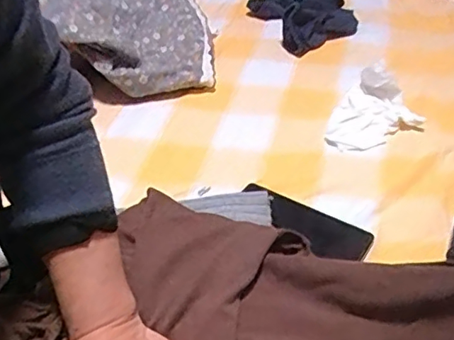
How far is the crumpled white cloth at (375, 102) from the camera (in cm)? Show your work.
Opposite edges: (328, 144), (400, 89)
Physical size ≈ 13.0 cm
Size in pixels = √((400 − 328)² + (144 − 89)²) = 91 px
Focal length ≈ 520 px
Depth = focal length × physical size / size in pixels = 520 × 13.0 / 91 = 74.3 cm
